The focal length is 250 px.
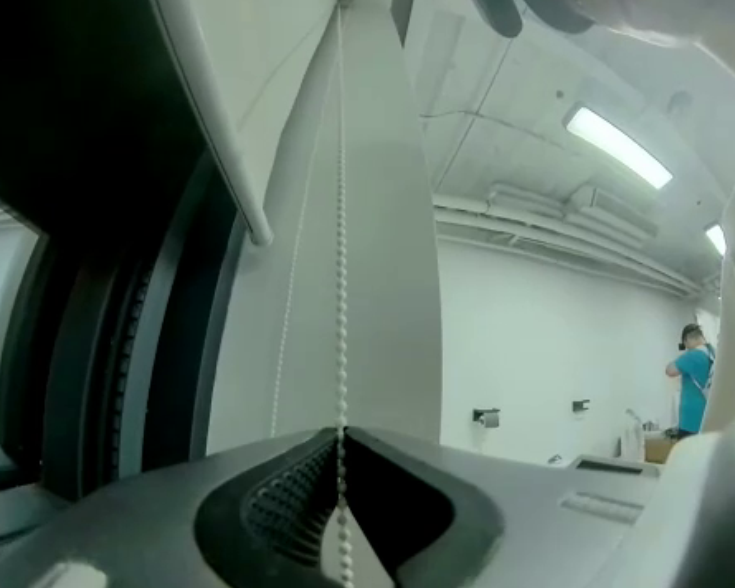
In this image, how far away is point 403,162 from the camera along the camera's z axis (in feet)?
1.110

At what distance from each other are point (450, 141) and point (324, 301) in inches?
75.27

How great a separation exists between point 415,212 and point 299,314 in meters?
0.189

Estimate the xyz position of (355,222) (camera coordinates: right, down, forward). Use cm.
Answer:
(-1.3, -8.6, 29.3)

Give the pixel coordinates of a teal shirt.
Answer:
[687,374]

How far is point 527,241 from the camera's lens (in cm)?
230.1

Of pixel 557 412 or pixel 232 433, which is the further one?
pixel 557 412

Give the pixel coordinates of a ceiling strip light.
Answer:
(618, 144)

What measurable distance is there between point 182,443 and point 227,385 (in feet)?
0.223

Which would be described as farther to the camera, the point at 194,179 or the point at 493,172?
the point at 493,172

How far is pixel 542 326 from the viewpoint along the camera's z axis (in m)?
2.133

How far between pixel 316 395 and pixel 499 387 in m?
2.156

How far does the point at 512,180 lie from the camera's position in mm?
1927

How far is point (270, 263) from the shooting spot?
26.0 centimetres

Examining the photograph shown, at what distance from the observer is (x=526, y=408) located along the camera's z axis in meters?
1.868

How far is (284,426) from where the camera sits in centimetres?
20.6

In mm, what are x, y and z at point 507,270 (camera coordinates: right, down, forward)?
(1356, -240, 2271)

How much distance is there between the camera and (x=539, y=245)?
2.328m

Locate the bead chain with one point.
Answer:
(342, 218)
